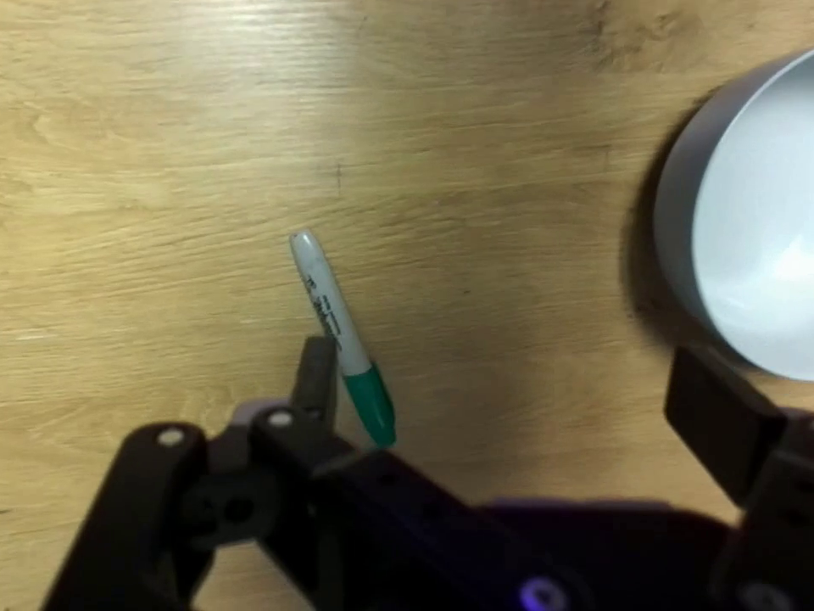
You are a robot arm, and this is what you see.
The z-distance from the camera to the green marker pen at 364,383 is 14 inches.
